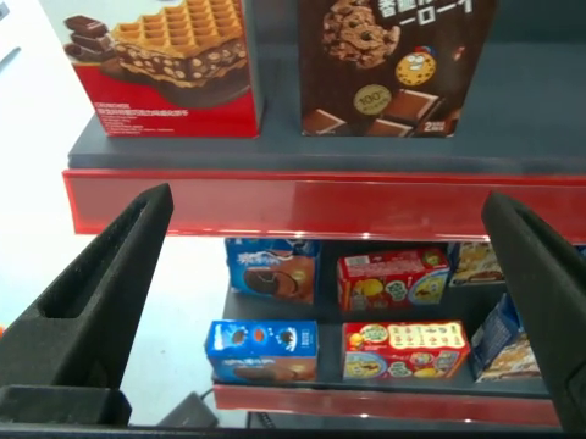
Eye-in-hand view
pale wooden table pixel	pale wooden table not found
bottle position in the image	no bottle in this image
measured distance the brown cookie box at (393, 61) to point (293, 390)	17.4 inches
